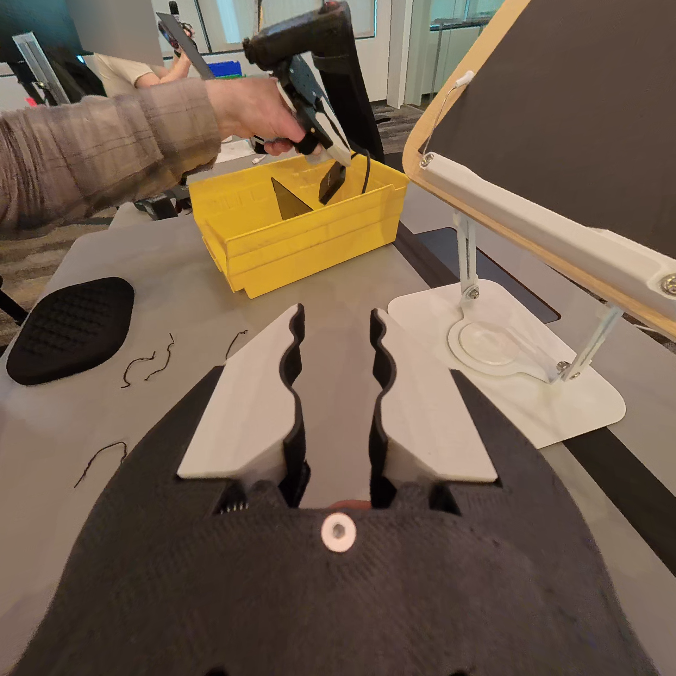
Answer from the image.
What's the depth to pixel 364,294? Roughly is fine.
41 cm
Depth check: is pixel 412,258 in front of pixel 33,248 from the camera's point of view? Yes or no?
yes
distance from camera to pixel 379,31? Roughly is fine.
396 cm
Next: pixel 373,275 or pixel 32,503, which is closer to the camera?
pixel 32,503
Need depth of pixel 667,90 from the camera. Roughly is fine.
16 cm
